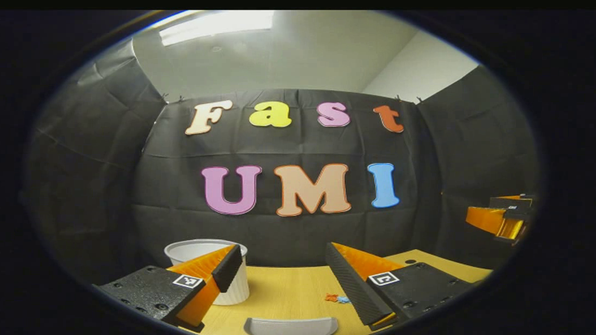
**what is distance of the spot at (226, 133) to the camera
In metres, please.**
roughly 0.688 m

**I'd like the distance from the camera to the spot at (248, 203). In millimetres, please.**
roughly 620 mm

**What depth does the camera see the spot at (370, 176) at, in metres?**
roughly 0.686 m

